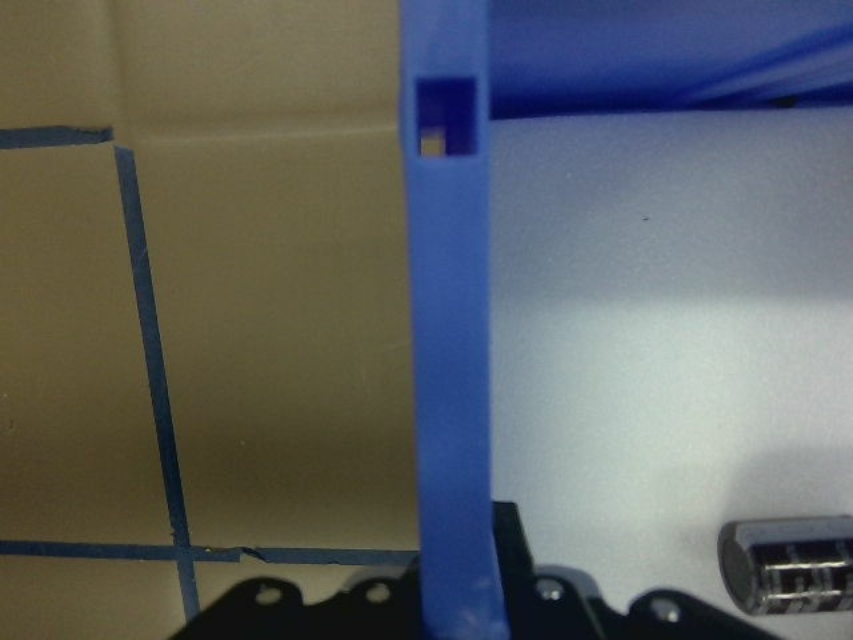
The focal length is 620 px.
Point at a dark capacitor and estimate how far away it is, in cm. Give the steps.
Location: (787, 568)
Opposite edges: (784, 517), (787, 613)
Size in the image = √((787 - 784)² + (613 - 517)²) = 96 px
True size ≈ 4.4 cm
Depth = focal length · true size / size in the image = 620 · 4.4 / 96 = 28.4 cm
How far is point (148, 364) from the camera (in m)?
0.339
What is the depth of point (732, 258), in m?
0.281
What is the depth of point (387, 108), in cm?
29.9
